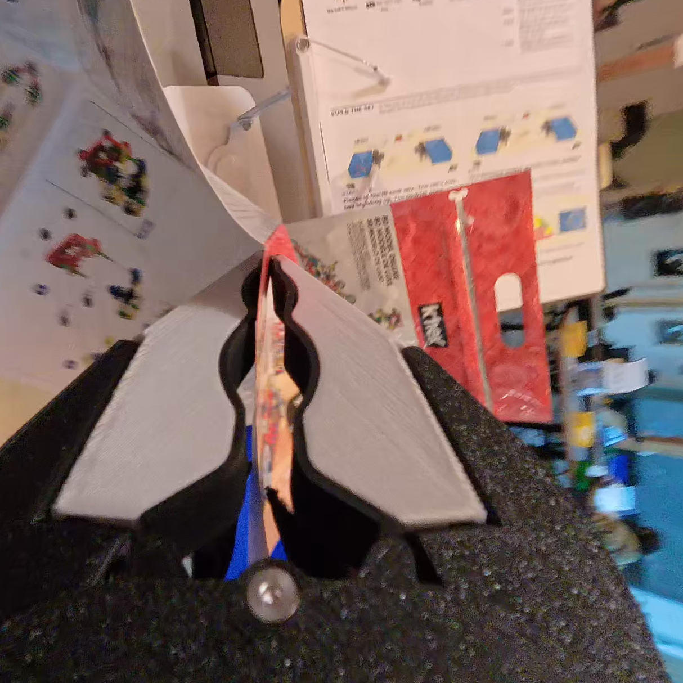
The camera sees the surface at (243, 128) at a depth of 21.2 inches.
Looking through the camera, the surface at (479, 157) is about 18.5 inches away.
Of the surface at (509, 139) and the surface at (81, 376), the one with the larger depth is the surface at (509, 139).
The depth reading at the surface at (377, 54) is 16.5 inches.
